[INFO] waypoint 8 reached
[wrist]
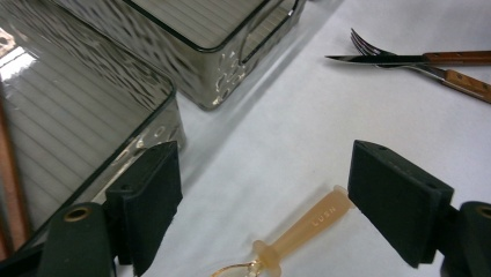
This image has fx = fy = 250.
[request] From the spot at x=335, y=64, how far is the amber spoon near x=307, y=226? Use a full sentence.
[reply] The vector from the spot at x=335, y=64 to the amber spoon near x=307, y=226 has a length of 6.3 inches.
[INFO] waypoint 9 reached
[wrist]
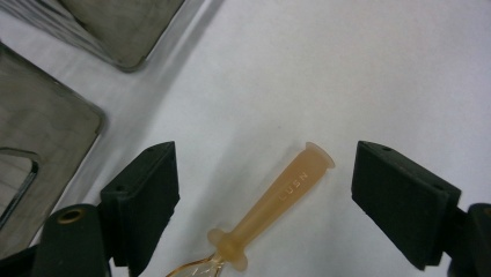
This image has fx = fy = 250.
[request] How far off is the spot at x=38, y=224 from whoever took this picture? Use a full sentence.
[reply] Seen from the camera, the spot at x=38, y=224 lies at a depth of 5.1 inches.
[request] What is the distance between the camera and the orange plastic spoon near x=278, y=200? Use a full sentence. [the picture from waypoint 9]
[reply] The orange plastic spoon near x=278, y=200 appears at a camera distance of 5.5 inches.
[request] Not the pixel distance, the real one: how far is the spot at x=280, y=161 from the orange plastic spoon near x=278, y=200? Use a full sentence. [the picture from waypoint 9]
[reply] The spot at x=280, y=161 and the orange plastic spoon near x=278, y=200 are 0.9 inches apart.
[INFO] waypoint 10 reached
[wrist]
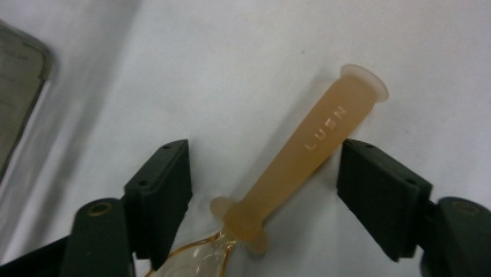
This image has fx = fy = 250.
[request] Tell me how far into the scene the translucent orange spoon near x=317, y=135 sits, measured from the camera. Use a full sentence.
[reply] The translucent orange spoon near x=317, y=135 appears at a camera distance of 3.9 inches.
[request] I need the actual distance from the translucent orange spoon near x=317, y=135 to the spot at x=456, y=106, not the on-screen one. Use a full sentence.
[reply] The spot at x=456, y=106 lies at a distance from the translucent orange spoon near x=317, y=135 of about 2.5 inches.
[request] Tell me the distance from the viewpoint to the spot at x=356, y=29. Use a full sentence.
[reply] The distance from the camera to the spot at x=356, y=29 is 4.2 inches.
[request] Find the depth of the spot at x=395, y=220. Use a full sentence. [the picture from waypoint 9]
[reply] From where the picture was taken, the spot at x=395, y=220 is about 3.0 inches away.
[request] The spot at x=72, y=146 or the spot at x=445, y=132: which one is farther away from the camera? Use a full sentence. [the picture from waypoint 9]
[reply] Checking the spot at x=72, y=146 against the spot at x=445, y=132, the farther from the camera turns out to be the spot at x=445, y=132.
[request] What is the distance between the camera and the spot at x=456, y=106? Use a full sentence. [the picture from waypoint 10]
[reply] The camera sees the spot at x=456, y=106 at a depth of 4.2 inches.
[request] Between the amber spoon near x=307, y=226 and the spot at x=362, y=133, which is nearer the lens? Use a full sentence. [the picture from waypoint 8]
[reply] In the depth comparison of the spot at x=362, y=133 and the amber spoon near x=307, y=226, the closer one is the amber spoon near x=307, y=226.
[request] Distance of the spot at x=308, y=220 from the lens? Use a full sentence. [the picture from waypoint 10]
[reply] The distance between the lens and the spot at x=308, y=220 is 4.1 inches.
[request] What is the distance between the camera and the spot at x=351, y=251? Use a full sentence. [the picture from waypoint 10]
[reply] From where the picture was taken, the spot at x=351, y=251 is about 4.0 inches away.
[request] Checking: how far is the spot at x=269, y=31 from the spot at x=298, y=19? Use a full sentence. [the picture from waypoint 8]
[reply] The direct distance between the spot at x=269, y=31 and the spot at x=298, y=19 works out to 2.7 inches.
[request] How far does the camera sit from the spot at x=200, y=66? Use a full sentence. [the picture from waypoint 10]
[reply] The range from the camera to the spot at x=200, y=66 is 4.2 inches.
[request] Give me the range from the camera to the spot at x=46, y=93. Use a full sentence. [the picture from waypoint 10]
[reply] The camera depth at the spot at x=46, y=93 is 4.1 inches.
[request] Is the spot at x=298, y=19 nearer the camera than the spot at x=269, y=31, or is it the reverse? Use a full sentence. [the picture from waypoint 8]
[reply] Comparing the spot at x=298, y=19 with the spot at x=269, y=31, the nearer to the camera is the spot at x=269, y=31.
